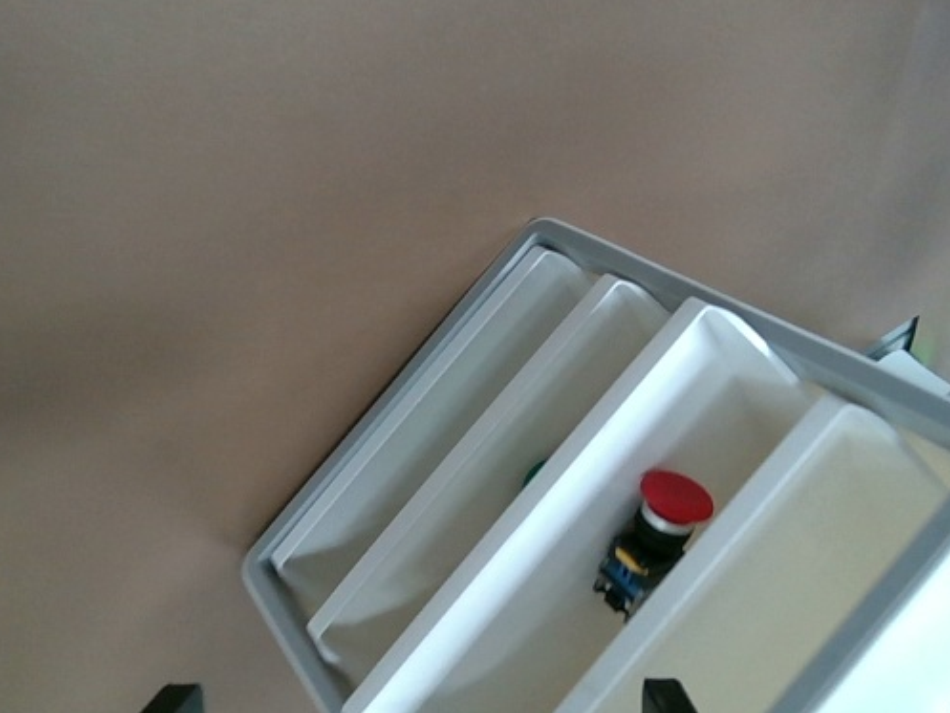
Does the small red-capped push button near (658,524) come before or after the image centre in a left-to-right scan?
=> After
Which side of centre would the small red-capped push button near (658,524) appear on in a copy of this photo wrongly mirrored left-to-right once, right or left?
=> Left
